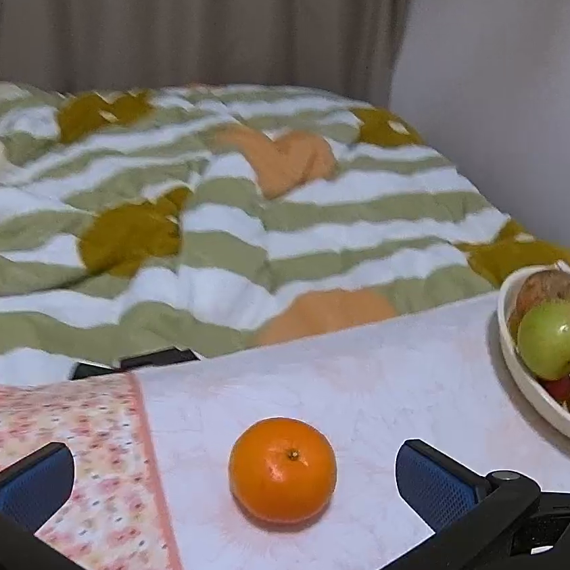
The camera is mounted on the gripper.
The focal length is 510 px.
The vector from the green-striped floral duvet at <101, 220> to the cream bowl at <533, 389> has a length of 24 inches.
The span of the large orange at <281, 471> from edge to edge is 2 inches.
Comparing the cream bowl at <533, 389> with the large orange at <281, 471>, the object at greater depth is the cream bowl.
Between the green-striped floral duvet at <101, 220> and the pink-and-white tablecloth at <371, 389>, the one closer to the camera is the pink-and-white tablecloth.
